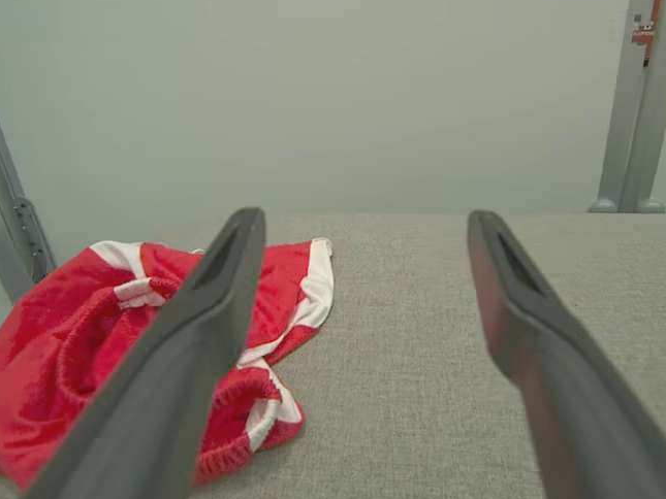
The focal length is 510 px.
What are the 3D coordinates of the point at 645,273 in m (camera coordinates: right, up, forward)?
(0.220, -0.017, 0.349)

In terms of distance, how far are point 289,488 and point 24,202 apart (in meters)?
0.84

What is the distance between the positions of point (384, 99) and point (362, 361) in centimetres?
48.5

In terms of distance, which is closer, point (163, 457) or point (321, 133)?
point (163, 457)

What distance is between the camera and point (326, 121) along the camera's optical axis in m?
0.73

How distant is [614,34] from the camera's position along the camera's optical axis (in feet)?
1.99

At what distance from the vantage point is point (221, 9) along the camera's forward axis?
0.67 metres

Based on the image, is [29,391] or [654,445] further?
[29,391]

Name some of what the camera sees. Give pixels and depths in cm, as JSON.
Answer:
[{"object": "crumpled garment", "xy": [95, 340], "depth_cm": 30.4}]

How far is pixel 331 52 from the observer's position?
0.67 m

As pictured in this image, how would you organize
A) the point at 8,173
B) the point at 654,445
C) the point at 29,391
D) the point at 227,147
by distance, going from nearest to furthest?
1. the point at 654,445
2. the point at 29,391
3. the point at 227,147
4. the point at 8,173

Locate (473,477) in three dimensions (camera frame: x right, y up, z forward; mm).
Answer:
(64, -104, 237)

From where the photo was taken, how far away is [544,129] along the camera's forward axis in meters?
0.69

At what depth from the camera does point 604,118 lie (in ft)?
2.18

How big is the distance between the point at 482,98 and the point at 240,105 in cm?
35.0

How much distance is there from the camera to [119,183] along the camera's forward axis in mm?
835

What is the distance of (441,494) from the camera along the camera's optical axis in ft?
0.76

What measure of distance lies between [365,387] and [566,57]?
0.56 m
